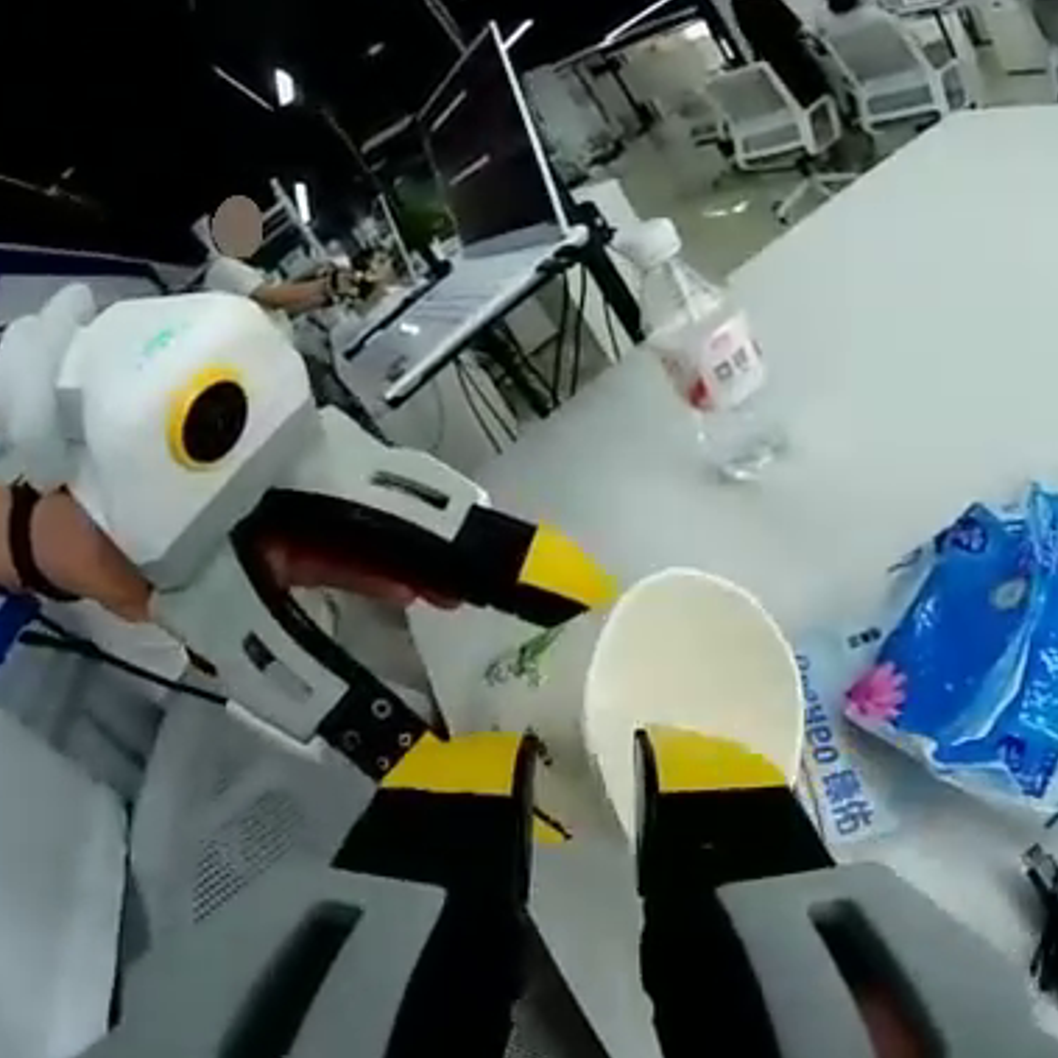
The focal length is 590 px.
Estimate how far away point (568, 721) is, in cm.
11.0
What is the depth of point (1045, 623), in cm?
16.7
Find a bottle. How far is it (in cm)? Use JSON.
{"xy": [702, 339], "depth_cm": 32.0}
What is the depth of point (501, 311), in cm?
54.4
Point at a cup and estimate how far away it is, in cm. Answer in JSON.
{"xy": [685, 654], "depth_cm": 11.9}
